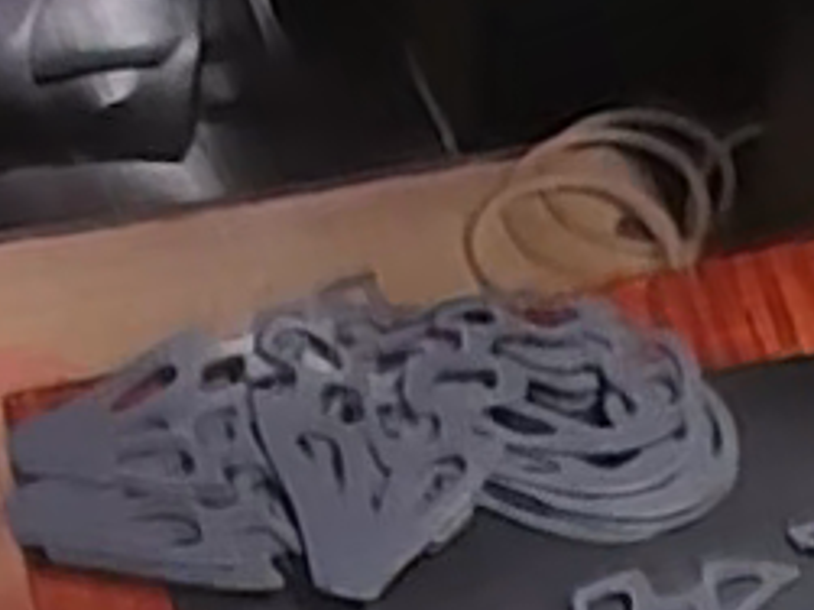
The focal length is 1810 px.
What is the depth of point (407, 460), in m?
0.66
